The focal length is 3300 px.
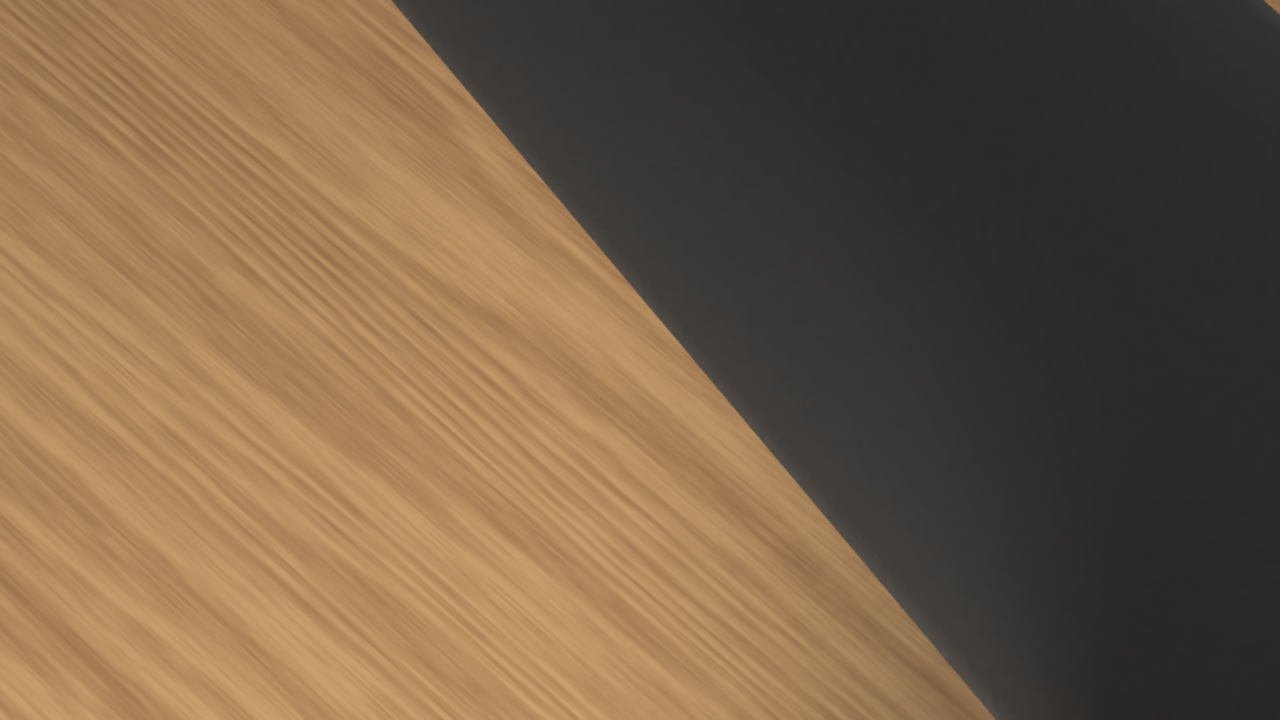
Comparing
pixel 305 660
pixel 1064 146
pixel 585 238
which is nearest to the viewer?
pixel 1064 146

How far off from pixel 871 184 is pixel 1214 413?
42 mm

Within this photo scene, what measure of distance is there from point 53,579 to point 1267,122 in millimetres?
570

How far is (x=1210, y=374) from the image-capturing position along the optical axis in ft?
0.89

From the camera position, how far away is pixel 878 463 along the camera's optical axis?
0.972ft

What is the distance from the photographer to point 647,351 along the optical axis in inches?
33.44

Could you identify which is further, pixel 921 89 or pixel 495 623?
pixel 495 623

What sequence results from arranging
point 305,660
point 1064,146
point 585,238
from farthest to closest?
point 585,238 → point 305,660 → point 1064,146

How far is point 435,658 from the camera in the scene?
80.7 centimetres

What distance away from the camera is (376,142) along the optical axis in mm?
881

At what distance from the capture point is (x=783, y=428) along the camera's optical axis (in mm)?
311

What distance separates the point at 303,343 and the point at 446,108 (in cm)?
8.1

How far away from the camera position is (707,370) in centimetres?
33.2

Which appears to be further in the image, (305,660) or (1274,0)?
(1274,0)

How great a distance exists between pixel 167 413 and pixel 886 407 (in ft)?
1.85

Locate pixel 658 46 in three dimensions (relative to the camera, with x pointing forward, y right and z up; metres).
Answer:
(0.317, 0.002, 0.030)

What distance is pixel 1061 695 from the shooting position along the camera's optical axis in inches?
11.05

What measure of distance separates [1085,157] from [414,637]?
538 millimetres

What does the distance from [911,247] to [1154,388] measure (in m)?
0.03

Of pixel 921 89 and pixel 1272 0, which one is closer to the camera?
pixel 921 89

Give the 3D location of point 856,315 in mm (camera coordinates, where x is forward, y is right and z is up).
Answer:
(296, 19, 4)

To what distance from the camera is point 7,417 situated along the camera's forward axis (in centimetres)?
83.9

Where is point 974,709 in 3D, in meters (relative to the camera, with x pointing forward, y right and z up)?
(0.800, 0.081, -0.085)
